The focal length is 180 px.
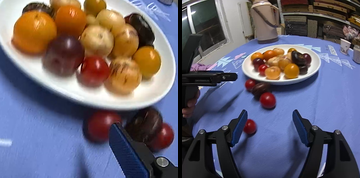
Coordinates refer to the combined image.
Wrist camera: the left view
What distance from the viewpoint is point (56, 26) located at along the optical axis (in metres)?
0.199

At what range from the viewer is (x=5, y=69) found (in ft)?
0.588

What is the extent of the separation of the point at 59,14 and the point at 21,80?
88 millimetres

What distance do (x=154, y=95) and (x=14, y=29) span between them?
171 millimetres

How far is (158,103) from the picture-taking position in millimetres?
233

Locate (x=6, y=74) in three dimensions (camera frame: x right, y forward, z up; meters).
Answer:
(-0.087, 0.176, 0.015)

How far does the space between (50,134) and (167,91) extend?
0.137 metres

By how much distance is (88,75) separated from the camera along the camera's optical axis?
18.3cm

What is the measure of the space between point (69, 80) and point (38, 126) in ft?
0.196

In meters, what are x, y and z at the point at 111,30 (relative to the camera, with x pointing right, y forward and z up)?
(0.033, 0.240, 0.080)

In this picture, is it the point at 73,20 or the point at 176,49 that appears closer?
the point at 73,20

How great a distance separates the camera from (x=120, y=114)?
0.653ft

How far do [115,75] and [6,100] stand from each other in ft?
0.369

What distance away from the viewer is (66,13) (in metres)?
0.195

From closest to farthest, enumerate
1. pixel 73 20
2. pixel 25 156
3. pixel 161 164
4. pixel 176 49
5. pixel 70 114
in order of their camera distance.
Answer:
pixel 161 164, pixel 25 156, pixel 70 114, pixel 73 20, pixel 176 49

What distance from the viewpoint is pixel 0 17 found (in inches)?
7.11

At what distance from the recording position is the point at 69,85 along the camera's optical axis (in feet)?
0.615

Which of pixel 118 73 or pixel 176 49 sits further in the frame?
pixel 176 49

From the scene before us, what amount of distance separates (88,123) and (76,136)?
0.019 meters

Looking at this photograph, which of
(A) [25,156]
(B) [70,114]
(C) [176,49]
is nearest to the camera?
(A) [25,156]

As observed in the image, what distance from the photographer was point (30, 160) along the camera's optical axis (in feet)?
0.454

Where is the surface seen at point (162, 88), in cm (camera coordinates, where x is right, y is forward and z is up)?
(9.0, 20.6, -0.1)

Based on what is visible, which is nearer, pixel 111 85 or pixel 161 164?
pixel 161 164
